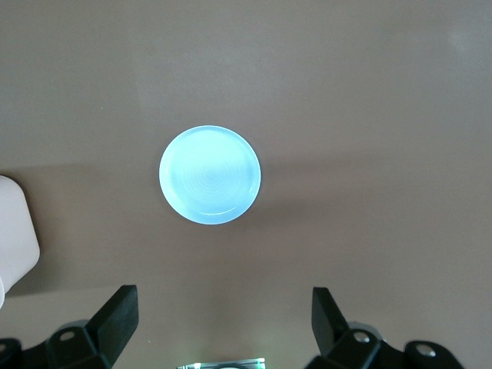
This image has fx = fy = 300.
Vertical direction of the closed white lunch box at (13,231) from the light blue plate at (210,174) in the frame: down
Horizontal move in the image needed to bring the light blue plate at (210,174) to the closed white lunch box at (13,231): left.
